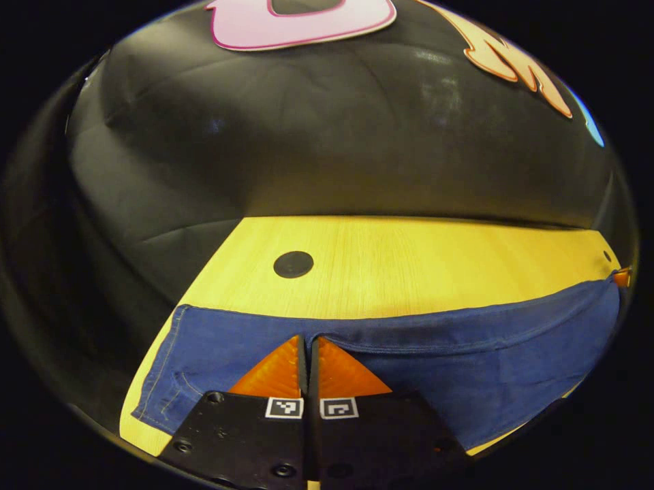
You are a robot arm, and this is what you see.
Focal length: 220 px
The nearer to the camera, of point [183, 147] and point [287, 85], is point [287, 85].
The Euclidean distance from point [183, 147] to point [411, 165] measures 0.386m.
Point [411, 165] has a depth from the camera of 0.291m.
